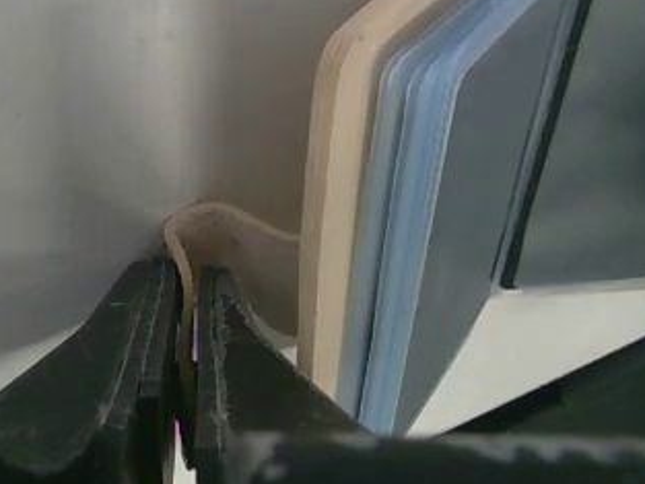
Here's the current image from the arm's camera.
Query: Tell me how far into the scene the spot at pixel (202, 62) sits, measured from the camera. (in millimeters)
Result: ~126 mm
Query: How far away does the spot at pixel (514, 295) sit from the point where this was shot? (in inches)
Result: ~9.2 in
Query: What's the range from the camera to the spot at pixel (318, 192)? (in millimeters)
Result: ~114 mm
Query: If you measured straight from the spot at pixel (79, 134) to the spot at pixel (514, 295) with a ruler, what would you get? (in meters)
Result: ~0.148 m
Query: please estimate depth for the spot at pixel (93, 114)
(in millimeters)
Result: ~119 mm
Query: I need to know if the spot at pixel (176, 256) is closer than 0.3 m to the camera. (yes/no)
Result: yes
